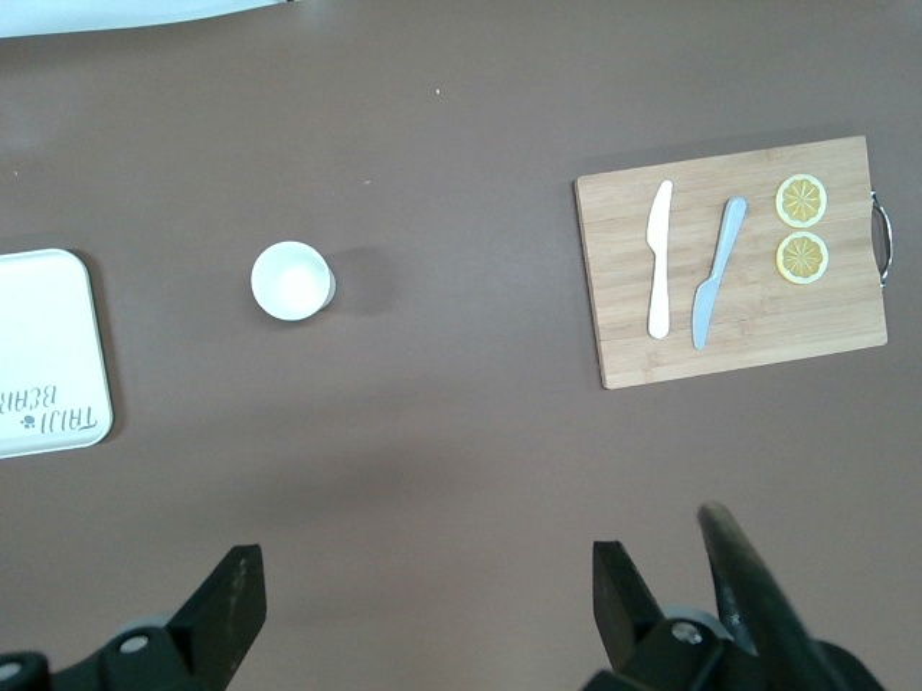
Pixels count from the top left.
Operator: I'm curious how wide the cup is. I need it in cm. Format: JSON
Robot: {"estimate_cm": 7.7}
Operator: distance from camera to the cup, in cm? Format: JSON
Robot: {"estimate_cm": 56.6}
